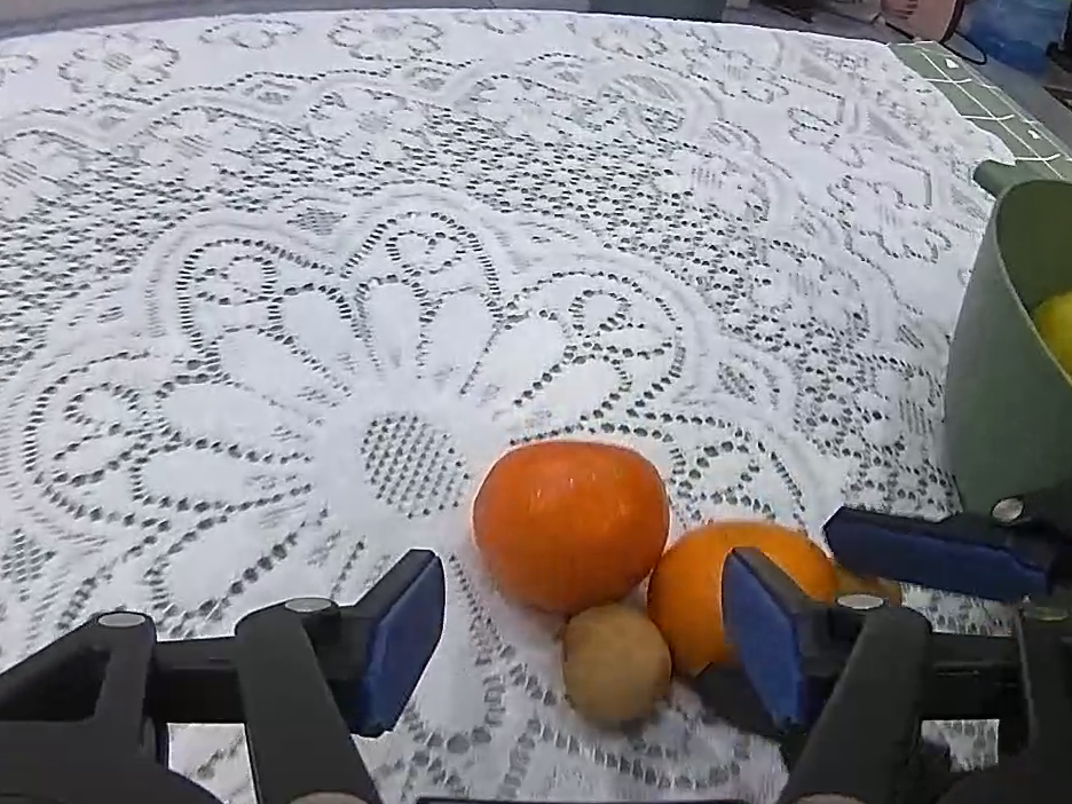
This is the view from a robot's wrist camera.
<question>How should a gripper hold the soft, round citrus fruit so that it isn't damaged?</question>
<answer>Gently, without squeezing hard</answer>
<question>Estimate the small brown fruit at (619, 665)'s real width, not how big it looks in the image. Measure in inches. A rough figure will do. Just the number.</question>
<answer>1</answer>
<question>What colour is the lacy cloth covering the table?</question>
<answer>The lacy cloth is white.</answer>
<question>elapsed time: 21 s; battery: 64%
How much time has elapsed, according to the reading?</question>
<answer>The elapsed time is 21 seconds.</answer>
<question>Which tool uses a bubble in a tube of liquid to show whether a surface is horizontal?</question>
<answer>A spirit level</answer>
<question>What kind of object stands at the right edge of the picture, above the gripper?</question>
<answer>A green container</answer>
